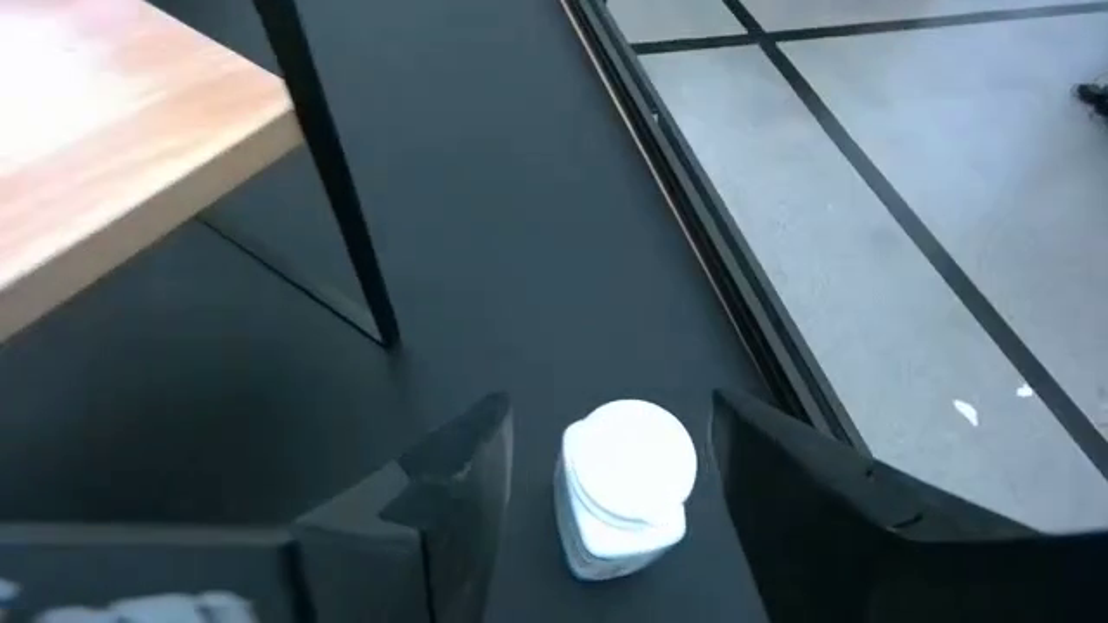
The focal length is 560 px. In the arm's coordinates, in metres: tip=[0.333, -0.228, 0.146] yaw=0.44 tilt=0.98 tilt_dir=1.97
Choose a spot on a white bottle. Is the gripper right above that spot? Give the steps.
White bottle: at (627, 485)
Where the gripper would land: (570, 528)
Error right in the picture ≈ 0.015 m
Error up in the picture ≈ 0.007 m
Picture right, in the arm's axes = (cos(yaw), sin(yaw)) = (cos(0.44), sin(0.44)) = (0.905, 0.426)
Picture up, in the arm's axes = (-sin(yaw), cos(yaw)) = (-0.426, 0.905)
Move = error right * picture right + error up * picture up = 0.015 * (0.905, 0.426) + 0.007 * (-0.426, 0.905) = (0.011, 0.013) m
Target = tip + move = (0.333, -0.228) + (0.011, 0.013) = (0.344, -0.215) m
Distance to move = sqrt(0.011^2 + 0.013^2) = 0.017 m
Lined up (within 0.02 m)? 0.017 < 0.02, so yes
